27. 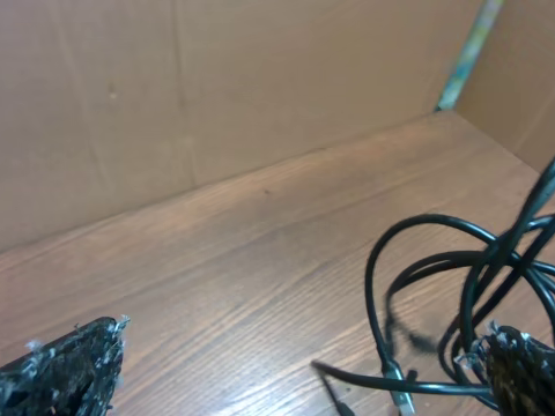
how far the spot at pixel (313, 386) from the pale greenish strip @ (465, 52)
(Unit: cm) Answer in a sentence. The actual distance between the spot at pixel (313, 386) and the pale greenish strip @ (465, 52) is close to 84.6 cm.
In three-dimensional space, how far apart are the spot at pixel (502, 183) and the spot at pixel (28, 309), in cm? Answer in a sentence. Measured in 3D, the distance from the spot at pixel (502, 183) to the spot at pixel (28, 309) is 92.3 cm.
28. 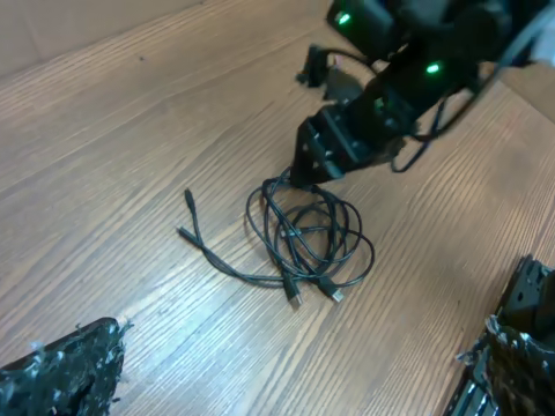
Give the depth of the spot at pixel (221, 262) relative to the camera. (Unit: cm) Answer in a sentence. The depth of the spot at pixel (221, 262) is 48.8 cm.
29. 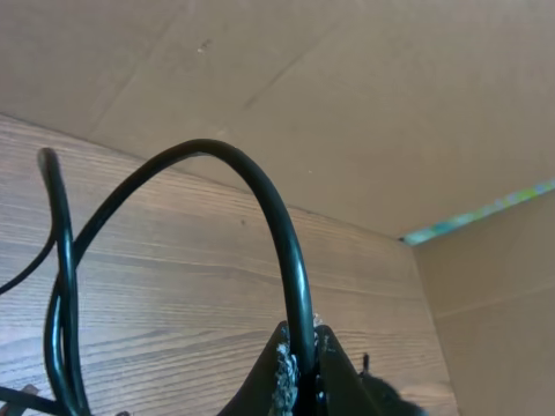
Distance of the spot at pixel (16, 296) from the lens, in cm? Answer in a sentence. In this image, the depth of the spot at pixel (16, 296) is roughly 41.9 cm.
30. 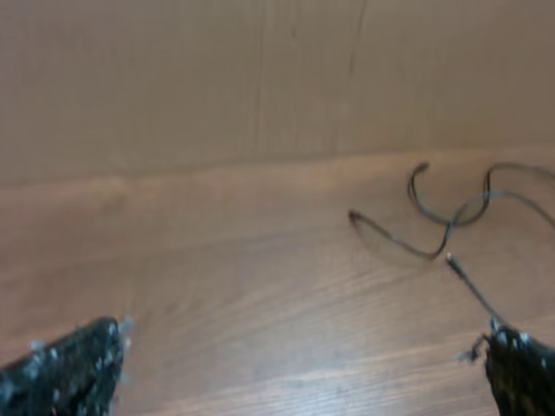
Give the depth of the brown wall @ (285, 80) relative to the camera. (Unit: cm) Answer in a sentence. The brown wall @ (285, 80) sits 58.6 cm from the camera.
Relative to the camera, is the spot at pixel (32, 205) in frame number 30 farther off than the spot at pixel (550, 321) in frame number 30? yep
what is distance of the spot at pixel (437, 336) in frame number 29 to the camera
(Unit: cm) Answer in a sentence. Measured from the camera, the spot at pixel (437, 336) in frame number 29 is 97.3 cm away.
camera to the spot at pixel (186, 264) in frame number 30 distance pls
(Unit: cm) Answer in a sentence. The distance between the lens and the spot at pixel (186, 264) in frame number 30 is 54.2 cm.
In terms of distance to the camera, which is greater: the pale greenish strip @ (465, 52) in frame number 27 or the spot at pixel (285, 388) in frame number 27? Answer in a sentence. As for the pale greenish strip @ (465, 52) in frame number 27 and the spot at pixel (285, 388) in frame number 27, the farther away is the pale greenish strip @ (465, 52) in frame number 27.
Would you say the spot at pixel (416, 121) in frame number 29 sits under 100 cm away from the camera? yep
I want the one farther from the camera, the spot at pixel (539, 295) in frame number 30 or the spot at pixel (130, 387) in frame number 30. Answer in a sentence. Ranking the spot at pixel (539, 295) in frame number 30 and the spot at pixel (130, 387) in frame number 30 by depth, the farther comes out as the spot at pixel (539, 295) in frame number 30.
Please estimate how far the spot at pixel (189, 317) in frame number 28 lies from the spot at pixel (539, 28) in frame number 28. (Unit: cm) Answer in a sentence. The actual distance between the spot at pixel (189, 317) in frame number 28 and the spot at pixel (539, 28) in frame number 28 is close to 43.0 cm.
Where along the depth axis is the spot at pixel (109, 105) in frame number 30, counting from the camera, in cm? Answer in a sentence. The camera's distance to the spot at pixel (109, 105) in frame number 30 comes out to 56.4 cm.
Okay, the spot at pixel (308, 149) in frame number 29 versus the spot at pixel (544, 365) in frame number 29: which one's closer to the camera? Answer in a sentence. For the spot at pixel (308, 149) in frame number 29 versus the spot at pixel (544, 365) in frame number 29, closer to the camera is the spot at pixel (308, 149) in frame number 29.
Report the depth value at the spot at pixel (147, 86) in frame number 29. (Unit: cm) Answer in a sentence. From where the picture was taken, the spot at pixel (147, 86) in frame number 29 is about 48.2 cm away.
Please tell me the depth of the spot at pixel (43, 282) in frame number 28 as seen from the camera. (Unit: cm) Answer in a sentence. The spot at pixel (43, 282) in frame number 28 lies at roughly 44.1 cm from the camera.
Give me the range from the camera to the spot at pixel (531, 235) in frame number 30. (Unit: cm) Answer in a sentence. The z-distance from the camera to the spot at pixel (531, 235) in frame number 30 is 60.9 cm.
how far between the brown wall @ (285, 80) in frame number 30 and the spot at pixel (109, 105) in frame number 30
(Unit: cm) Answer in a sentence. The straight-line distance between the brown wall @ (285, 80) in frame number 30 and the spot at pixel (109, 105) in frame number 30 is 26.0 cm.
